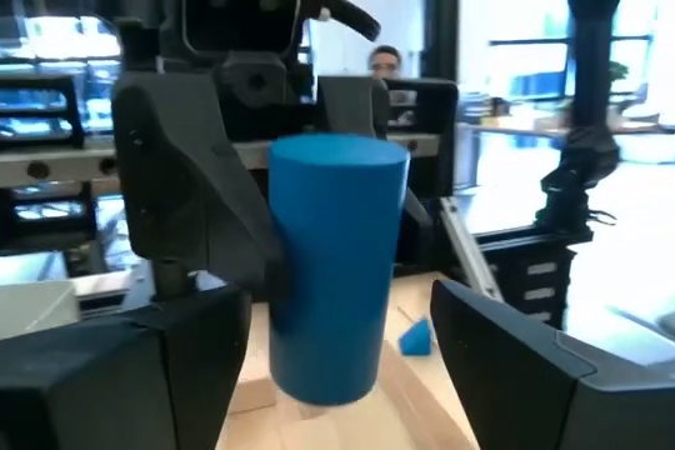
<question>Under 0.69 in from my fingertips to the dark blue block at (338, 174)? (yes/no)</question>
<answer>No.</answer>
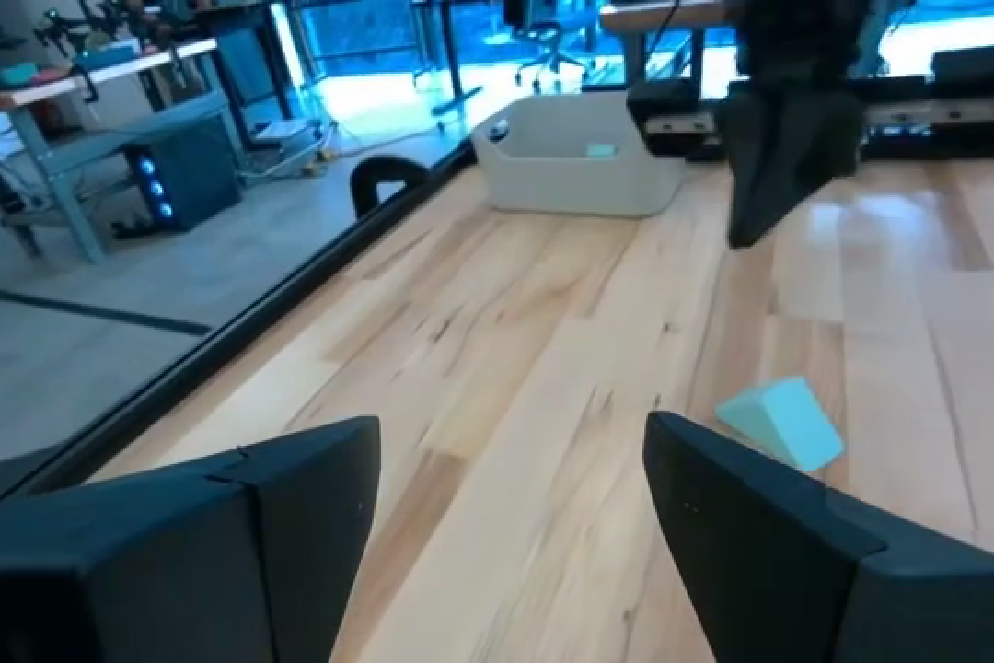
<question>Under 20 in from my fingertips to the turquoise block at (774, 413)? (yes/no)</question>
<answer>Yes.</answer>
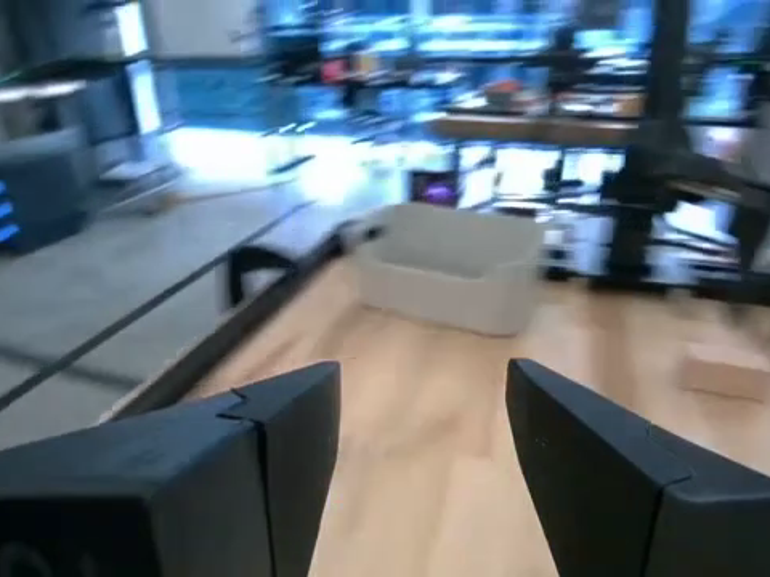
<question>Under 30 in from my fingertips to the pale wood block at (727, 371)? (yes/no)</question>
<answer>Yes.</answer>
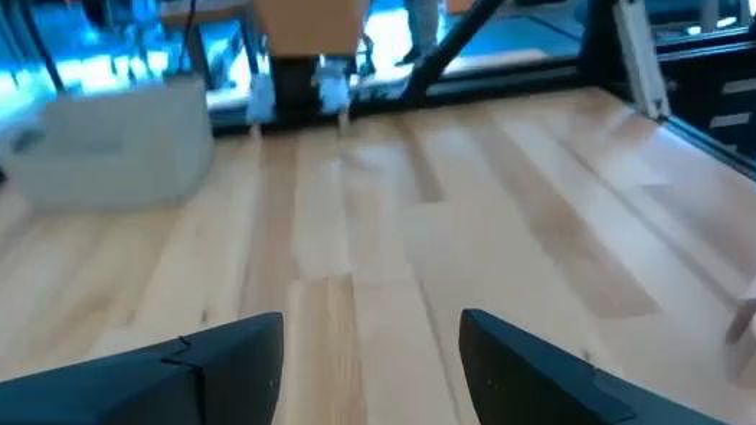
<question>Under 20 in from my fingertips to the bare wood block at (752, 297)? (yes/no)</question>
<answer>Yes.</answer>
